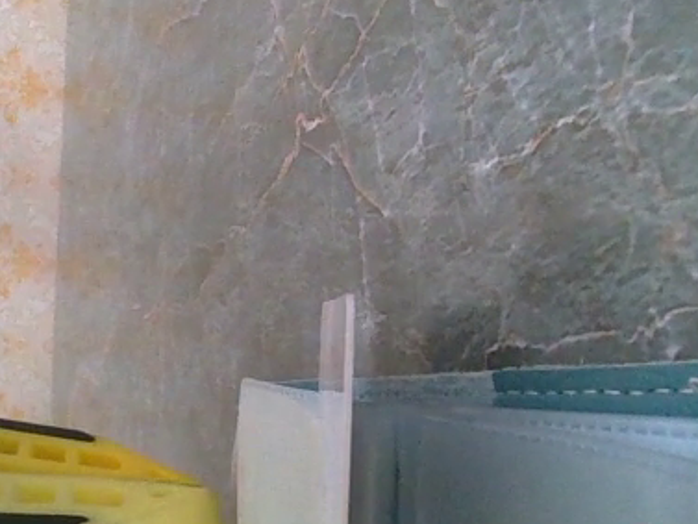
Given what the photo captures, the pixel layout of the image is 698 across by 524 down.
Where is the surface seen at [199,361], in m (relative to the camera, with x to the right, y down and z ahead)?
(-0.046, 0.031, 0.222)

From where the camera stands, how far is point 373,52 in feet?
0.445

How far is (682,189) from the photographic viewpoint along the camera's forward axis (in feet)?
0.249

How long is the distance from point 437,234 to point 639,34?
42 mm

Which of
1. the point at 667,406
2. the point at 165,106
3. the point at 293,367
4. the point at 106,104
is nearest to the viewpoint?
the point at 667,406

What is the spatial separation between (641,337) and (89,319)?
37.3 centimetres

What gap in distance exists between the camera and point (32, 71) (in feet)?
1.938

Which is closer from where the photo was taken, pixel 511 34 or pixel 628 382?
pixel 628 382

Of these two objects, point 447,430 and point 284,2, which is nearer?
point 447,430

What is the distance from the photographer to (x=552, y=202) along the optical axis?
0.304 ft

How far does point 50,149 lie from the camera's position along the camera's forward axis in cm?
60.2

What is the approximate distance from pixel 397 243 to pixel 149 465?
0.294 feet

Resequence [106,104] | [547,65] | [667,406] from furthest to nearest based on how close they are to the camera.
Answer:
[106,104] → [547,65] → [667,406]

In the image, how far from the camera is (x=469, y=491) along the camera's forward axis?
9.7cm

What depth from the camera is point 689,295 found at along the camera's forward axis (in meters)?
0.074

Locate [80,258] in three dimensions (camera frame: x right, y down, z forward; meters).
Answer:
(-0.165, -0.002, 0.445)

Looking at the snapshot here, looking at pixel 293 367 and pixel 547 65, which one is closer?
pixel 547 65

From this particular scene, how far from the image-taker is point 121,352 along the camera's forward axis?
1.077 feet

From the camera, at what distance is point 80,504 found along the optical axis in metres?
0.140

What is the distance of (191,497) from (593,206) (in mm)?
111

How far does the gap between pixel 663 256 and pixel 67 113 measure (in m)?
0.505

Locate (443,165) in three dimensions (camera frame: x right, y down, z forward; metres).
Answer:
(0.015, -0.015, 0.114)
